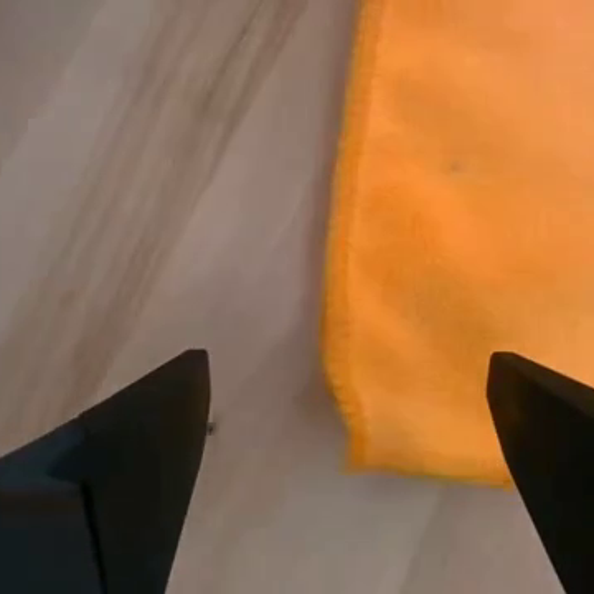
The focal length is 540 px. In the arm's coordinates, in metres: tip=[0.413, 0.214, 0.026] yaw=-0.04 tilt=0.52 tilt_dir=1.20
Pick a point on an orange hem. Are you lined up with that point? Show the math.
Orange hem: pixel (340, 330)
Where the gripper would land: (310, 385)
Offset right in the image ≈ 0.008 m
Offset up in the image ≈ 0.014 m
Image right, in the arm's axes = (cos(yaw), sin(yaw)) = (cos(-0.04), sin(-0.04)) = (0.999, -0.040)
Image up, in the arm's axes = (-sin(yaw), cos(yaw)) = (0.040, 0.999)
Move = offset right * image right + offset up * image up = 0.008 * (0.999, -0.040) + 0.014 * (0.040, 0.999) = (0.009, 0.014) m
Target = tip + move = (0.413, 0.214) + (0.009, 0.014) = (0.422, 0.228) m
Length of the move = sqrt(0.009^2 + 0.014^2) = 0.017 m
Lined up (within 0.02 m)? 0.017 < 0.02, so yes
